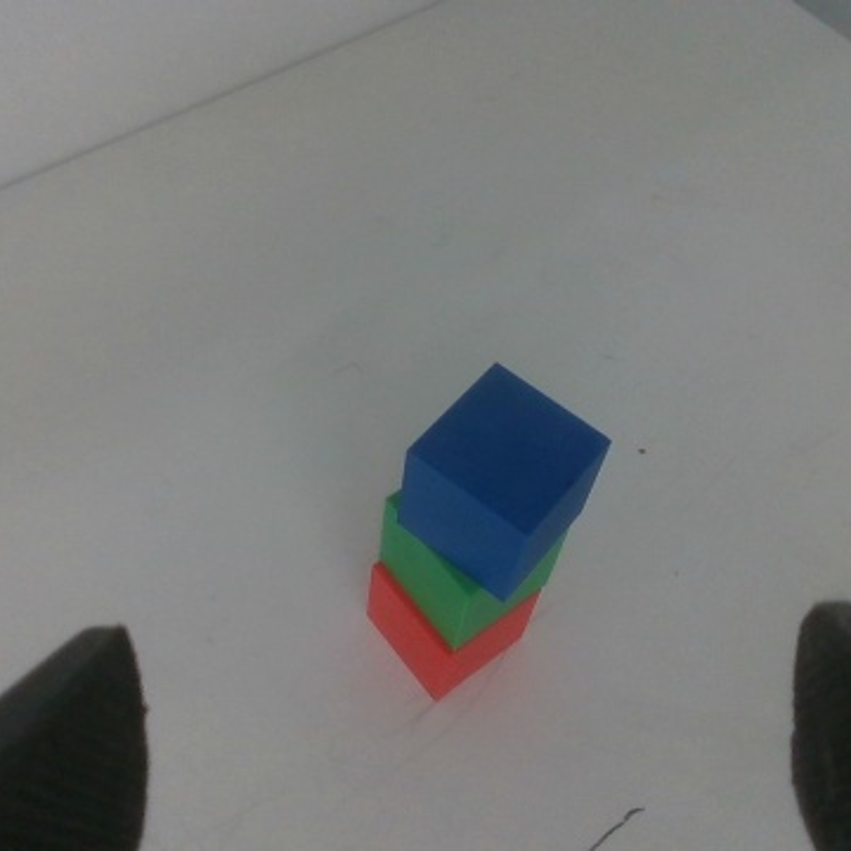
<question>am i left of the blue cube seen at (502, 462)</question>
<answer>Yes</answer>
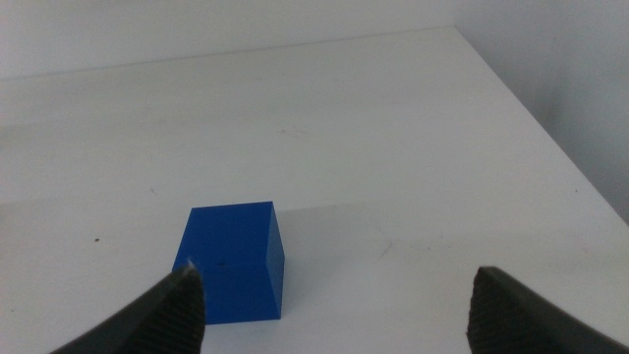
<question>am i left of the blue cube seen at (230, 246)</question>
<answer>No</answer>
